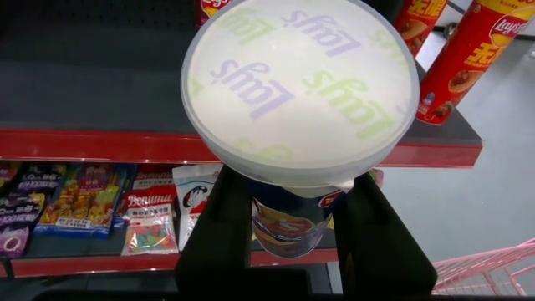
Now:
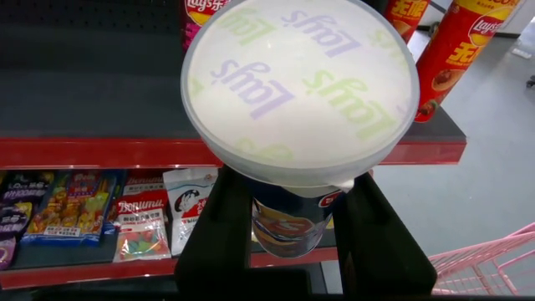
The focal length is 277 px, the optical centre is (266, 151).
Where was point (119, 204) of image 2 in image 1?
[128, 198]
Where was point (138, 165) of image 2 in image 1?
[147, 160]
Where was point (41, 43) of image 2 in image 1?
[57, 37]
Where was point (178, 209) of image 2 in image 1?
[186, 205]
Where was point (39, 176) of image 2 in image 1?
[52, 167]
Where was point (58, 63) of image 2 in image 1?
[73, 57]
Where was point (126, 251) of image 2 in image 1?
[134, 244]
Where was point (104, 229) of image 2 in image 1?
[113, 222]
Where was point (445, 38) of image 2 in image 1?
[464, 38]
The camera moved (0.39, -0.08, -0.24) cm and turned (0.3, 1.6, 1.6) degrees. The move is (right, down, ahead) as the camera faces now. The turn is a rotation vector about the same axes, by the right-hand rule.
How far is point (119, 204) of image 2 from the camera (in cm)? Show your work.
Same point in image 1: (128, 198)
Lens distortion: small
Without the rotation = (128, 198) rotated by (-0.3, -1.6, -1.6) degrees = (119, 204)
Shift in x = 119 - 119 = 0 px, too small to triangulate
Depth by eye ≈ 69.7 cm
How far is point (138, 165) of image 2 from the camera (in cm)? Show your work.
Same point in image 1: (147, 160)
Lens distortion: small
Without the rotation = (147, 160) rotated by (-0.3, -1.6, -1.6) degrees = (138, 165)
Shift in x = 138 - 138 = 0 px, too small to triangulate
Depth by eye ≈ 35.5 cm
